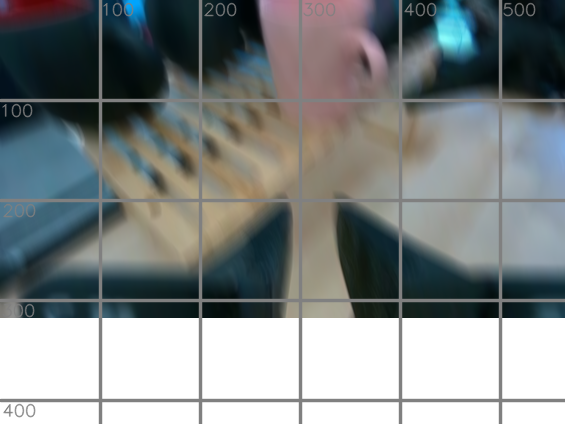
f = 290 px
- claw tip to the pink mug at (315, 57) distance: 13.9 cm
